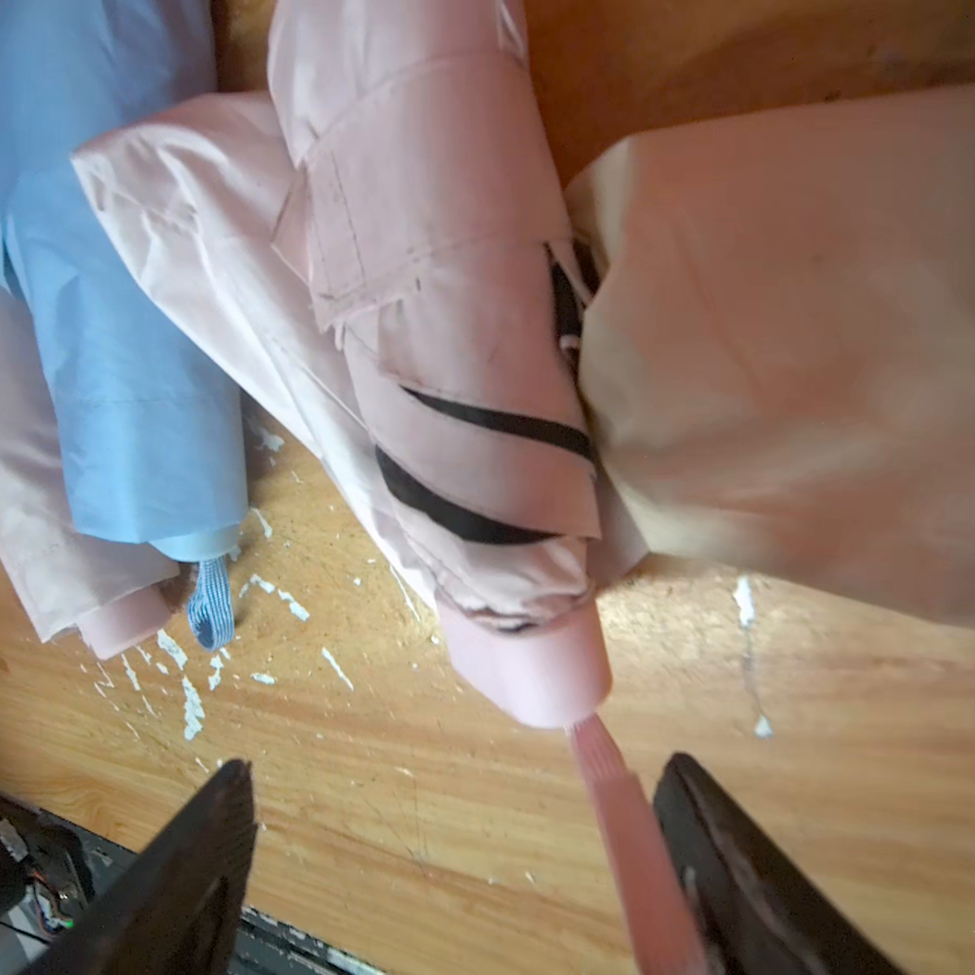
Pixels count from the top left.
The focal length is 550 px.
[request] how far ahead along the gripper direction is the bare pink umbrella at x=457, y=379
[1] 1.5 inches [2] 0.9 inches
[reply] [1]
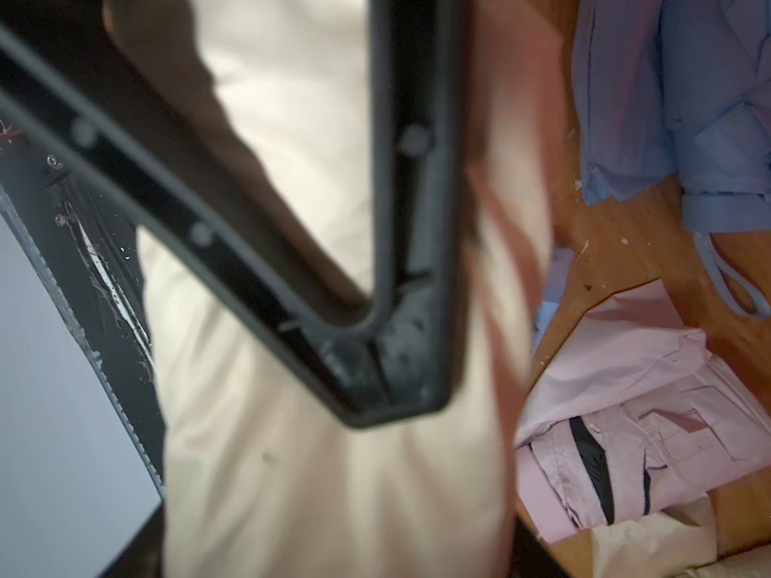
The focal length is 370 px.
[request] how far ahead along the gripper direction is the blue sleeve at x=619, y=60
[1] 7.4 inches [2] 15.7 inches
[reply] [1]
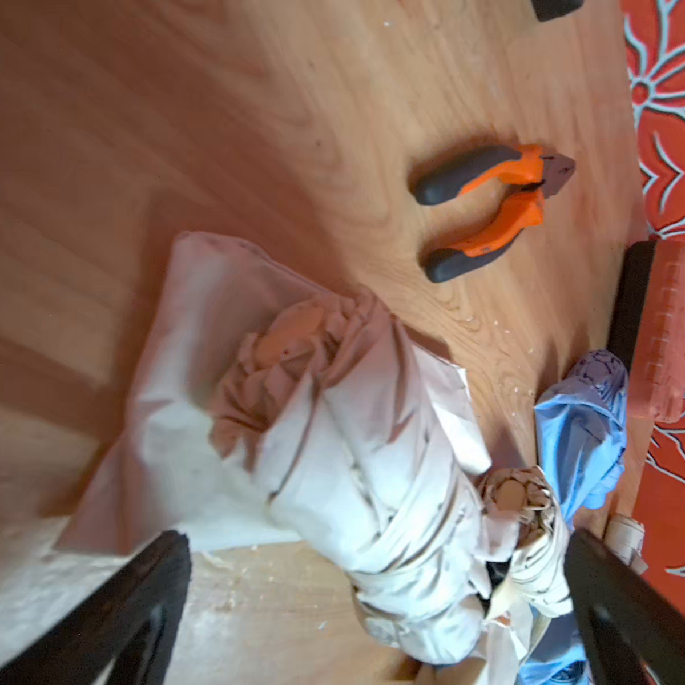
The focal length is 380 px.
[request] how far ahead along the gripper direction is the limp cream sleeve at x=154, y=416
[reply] 0.7 inches
